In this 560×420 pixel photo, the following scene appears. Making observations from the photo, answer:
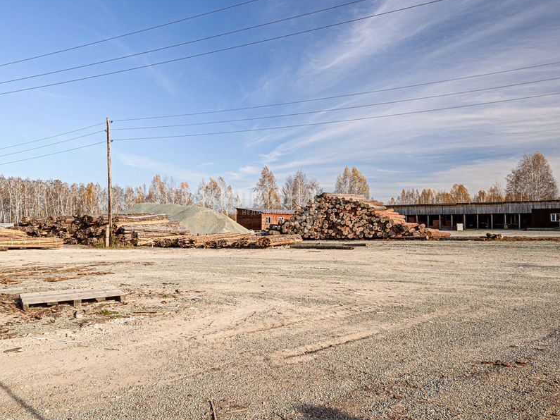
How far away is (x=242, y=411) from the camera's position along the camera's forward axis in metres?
3.81

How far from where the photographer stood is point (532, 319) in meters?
7.21

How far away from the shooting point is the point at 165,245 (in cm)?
2724

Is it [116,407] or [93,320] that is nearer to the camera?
[116,407]

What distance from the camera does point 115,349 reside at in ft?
18.5

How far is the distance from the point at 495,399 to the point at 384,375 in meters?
1.06

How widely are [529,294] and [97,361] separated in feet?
29.2

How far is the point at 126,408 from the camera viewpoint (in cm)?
386

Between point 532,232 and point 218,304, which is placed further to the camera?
point 532,232

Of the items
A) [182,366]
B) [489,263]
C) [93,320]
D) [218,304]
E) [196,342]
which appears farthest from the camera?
[489,263]

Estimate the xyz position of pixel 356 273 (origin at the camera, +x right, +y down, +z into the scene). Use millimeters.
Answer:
(2325, 1967, 13187)

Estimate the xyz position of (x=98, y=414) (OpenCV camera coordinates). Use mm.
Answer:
(-1635, 1827, 3729)

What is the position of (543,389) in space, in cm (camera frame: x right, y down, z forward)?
(258, 176, 433)

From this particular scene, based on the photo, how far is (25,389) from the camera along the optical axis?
4267mm

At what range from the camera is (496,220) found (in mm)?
56916

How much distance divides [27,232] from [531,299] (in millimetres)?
33057

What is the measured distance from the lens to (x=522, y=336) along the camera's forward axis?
621cm

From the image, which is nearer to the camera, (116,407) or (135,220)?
(116,407)

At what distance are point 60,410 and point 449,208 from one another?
194 ft

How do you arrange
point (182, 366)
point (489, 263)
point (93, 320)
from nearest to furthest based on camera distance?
point (182, 366)
point (93, 320)
point (489, 263)

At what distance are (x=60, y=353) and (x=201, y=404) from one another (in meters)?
2.63

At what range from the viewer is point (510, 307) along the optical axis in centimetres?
816

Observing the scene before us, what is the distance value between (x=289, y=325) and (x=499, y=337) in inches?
120
